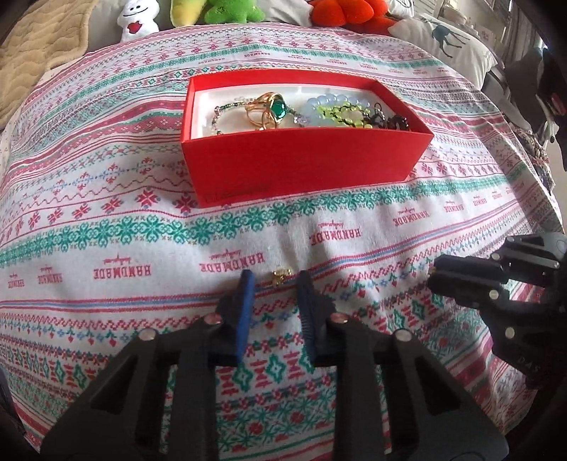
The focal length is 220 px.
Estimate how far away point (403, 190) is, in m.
0.164
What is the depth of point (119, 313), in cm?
9.2
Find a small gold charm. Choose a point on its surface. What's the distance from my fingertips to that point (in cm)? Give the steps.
Where the fingertips would meet: pixel (273, 280), depth ≈ 13.1 cm
Small gold charm: pixel (278, 276), depth ≈ 12.1 cm
Forward = object depth - fingertip depth = 12.1 - 13.1 = -1.0 cm
Right of the fingertips ≈ 0.3 cm
Down from the fingertips ≈ -0.5 cm
Total distance = sqrt(forward^2 + right^2 + down^2) = sqrt((-1.0)^2 + 0.3^2 + (-0.5)^2) = 1.2 cm
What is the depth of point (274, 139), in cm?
10.6
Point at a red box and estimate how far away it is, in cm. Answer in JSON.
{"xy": [248, 165], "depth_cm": 11.8}
